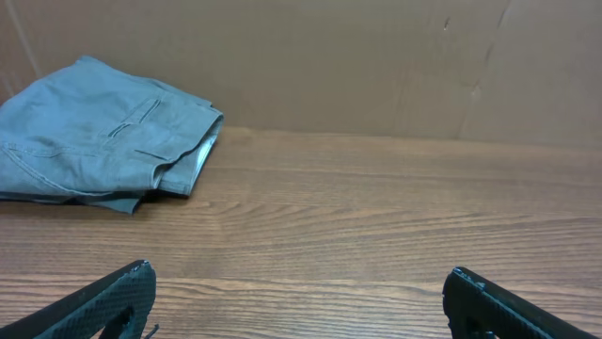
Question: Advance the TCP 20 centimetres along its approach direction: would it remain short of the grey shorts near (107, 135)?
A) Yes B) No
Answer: A

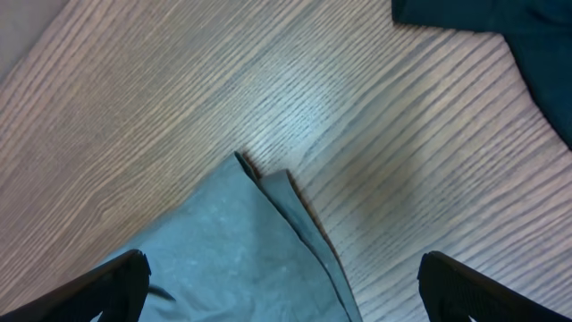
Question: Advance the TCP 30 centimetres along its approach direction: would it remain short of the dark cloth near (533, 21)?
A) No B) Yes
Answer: A

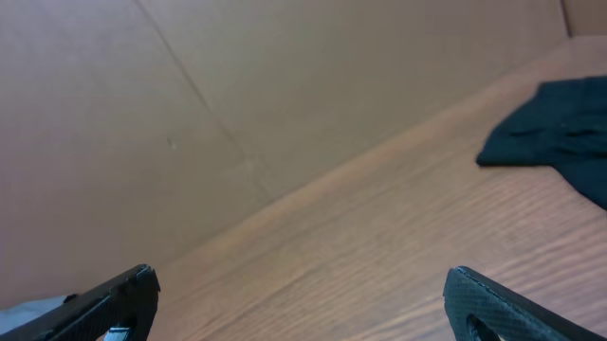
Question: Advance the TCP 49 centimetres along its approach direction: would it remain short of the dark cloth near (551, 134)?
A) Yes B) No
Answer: B

